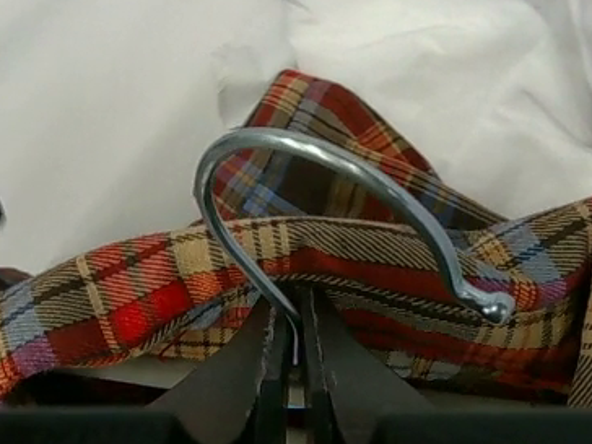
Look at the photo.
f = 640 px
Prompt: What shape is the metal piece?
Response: A curved hook

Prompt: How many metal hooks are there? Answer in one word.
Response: One

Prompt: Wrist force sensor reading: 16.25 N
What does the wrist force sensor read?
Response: The wrist force sensor reads 16.25 N.

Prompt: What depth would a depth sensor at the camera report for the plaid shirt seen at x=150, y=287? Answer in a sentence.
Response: Looking through the camera, the plaid shirt seen at x=150, y=287 is about 13.3 cm away.

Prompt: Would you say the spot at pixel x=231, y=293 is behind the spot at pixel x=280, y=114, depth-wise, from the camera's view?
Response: No.

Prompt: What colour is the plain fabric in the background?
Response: White

